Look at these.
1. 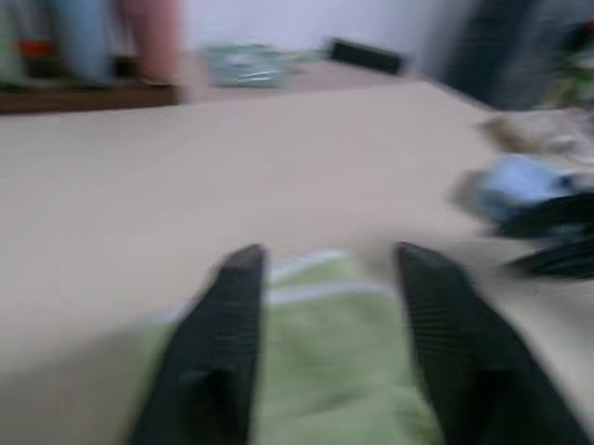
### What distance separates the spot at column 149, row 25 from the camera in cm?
38.1

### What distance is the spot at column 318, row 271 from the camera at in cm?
26.2

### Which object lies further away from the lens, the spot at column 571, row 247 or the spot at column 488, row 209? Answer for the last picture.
spot at column 488, row 209

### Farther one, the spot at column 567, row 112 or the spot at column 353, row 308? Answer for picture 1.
spot at column 567, row 112

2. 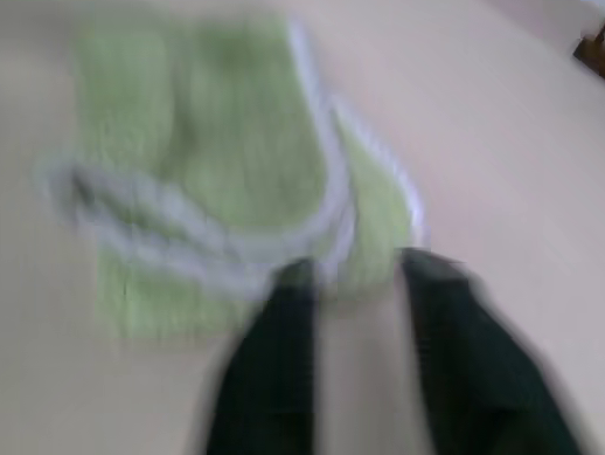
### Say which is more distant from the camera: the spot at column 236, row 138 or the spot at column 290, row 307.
spot at column 236, row 138

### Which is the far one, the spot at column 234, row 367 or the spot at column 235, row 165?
spot at column 235, row 165

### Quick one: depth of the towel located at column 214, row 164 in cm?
17.1

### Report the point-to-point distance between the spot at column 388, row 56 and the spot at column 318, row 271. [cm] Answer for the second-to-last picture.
65.5

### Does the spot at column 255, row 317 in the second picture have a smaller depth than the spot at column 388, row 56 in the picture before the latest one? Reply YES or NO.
YES

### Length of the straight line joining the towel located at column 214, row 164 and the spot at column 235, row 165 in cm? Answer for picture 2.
0.8

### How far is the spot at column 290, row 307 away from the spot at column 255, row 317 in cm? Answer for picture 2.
0.6

